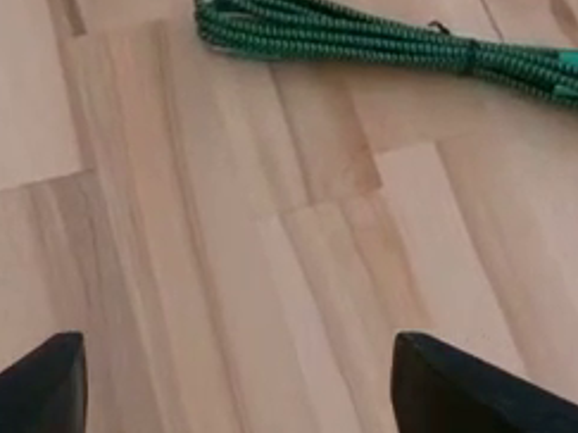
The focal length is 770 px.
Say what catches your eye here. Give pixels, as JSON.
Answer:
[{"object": "green cable", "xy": [434, 44]}]

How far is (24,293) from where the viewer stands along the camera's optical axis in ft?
0.77

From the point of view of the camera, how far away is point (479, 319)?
0.26 m

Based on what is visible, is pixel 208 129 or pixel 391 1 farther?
pixel 391 1

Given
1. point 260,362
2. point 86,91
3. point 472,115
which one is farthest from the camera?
point 472,115

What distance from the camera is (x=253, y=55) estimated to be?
10.90 inches

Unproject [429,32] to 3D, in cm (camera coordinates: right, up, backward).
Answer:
(4.7, 6.4, -27.8)

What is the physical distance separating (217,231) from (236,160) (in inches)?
1.05

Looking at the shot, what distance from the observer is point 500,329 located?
0.852 ft

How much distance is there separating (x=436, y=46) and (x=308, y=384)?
0.408 feet

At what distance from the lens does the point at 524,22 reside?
0.30 m

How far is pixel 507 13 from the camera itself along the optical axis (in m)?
0.30

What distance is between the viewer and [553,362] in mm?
259

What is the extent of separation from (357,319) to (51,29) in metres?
0.15

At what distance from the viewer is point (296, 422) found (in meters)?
0.24

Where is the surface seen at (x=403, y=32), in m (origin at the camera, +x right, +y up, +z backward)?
(0.038, 0.064, -0.276)

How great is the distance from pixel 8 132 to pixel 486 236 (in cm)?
16.5

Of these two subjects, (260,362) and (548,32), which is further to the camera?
(548,32)
